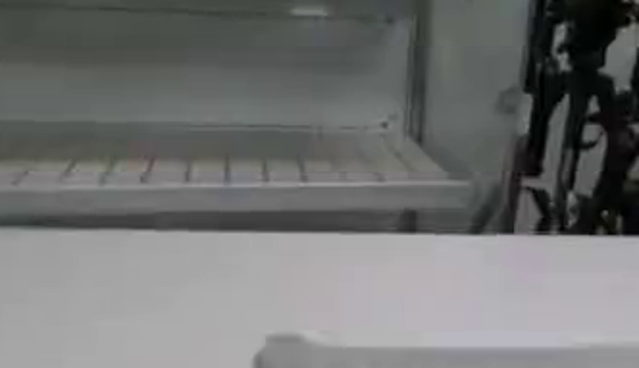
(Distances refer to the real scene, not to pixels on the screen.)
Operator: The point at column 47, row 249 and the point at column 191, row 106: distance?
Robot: 30 inches.
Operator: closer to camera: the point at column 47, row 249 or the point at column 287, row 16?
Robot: The point at column 47, row 249.
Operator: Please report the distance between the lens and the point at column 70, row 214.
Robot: 35 inches.
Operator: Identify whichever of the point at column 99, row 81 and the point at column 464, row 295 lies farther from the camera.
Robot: The point at column 99, row 81.
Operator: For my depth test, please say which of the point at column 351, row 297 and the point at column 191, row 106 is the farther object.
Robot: The point at column 191, row 106.
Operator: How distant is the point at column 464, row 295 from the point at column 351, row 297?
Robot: 3 inches.
